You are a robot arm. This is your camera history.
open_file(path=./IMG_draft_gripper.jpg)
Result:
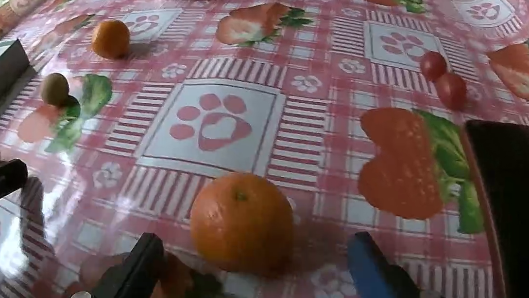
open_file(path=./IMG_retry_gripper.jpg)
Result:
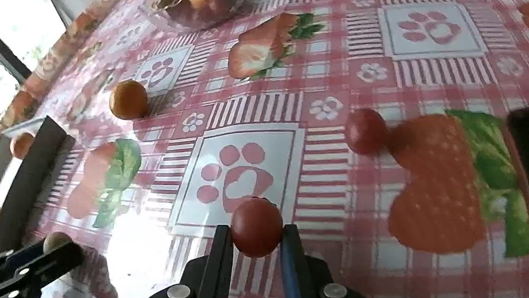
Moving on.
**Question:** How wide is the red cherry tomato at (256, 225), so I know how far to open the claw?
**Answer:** I'd put it at 2.0 centimeters.

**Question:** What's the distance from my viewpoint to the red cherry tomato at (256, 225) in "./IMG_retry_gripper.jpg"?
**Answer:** About 10.8 centimeters from the camera.

